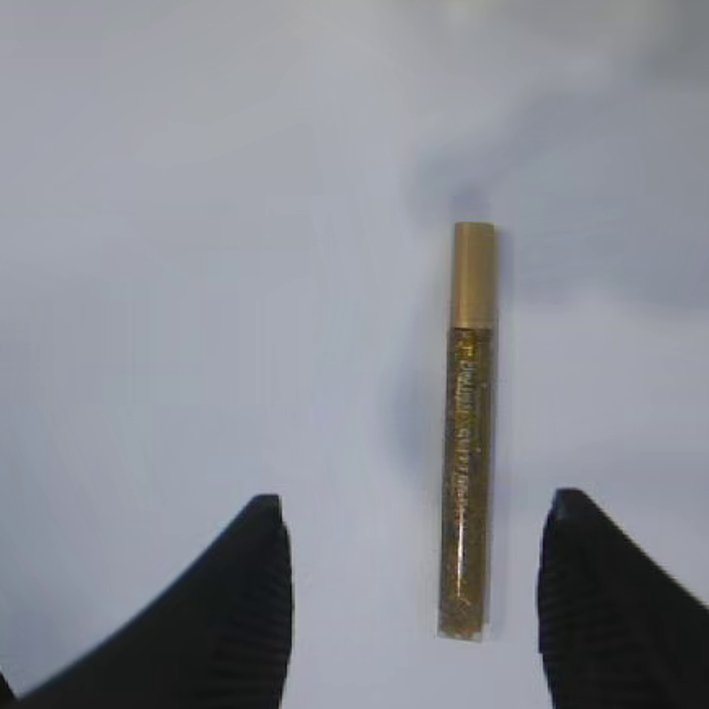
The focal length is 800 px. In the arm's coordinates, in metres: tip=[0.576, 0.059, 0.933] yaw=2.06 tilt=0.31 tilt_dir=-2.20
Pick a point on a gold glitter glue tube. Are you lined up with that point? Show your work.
Gold glitter glue tube: pixel (471, 333)
Going straight down, the gripper lands at: (461, 371)
Offset right in the image ≈ 0.004 m
Offset up in the image ≈ 0.012 m
Image right, in the arm's axes = (cos(yaw), sin(yaw)) = (cos(2.06), sin(2.06)) = (-0.470, 0.883)
Image up, in the arm's axes = (-sin(yaw), cos(yaw)) = (-0.883, -0.470)
Move = offset right × image right + offset up × image up = 0.004 × (-0.470, 0.883) + 0.012 × (-0.883, -0.470) = (-0.012, -0.002) m
Target = tip + move = (0.576, 0.059) + (-0.012, -0.002) = (0.564, 0.057) m
Length of the move = √((-0.012)² + (-0.002)²) = 0.012 m
Lined up (within 0.02 m)? 0.012 < 0.02, so yes
